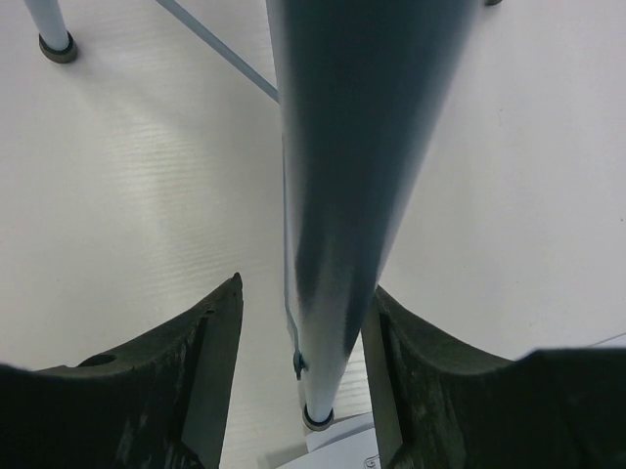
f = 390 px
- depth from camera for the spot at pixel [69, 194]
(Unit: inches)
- Roughly 9.8 in from the viewpoint.
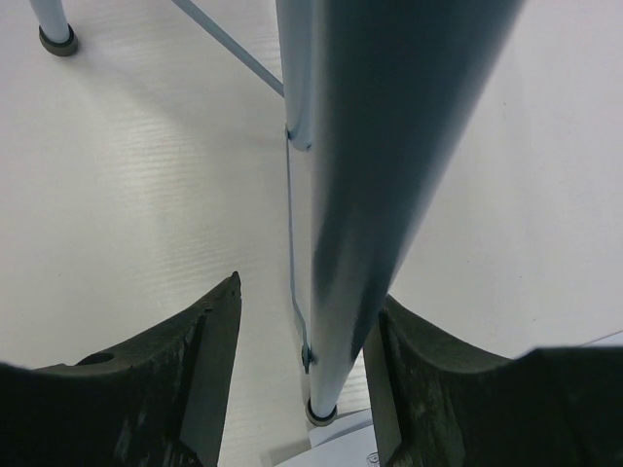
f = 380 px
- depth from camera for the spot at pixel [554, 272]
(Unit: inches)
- Roughly 10.1 in from the viewpoint.
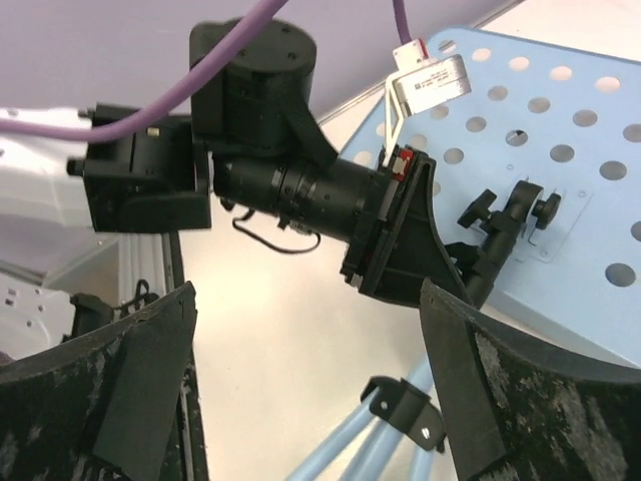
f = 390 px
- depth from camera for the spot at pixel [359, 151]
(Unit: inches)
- Roughly 17.4 in from the viewpoint.
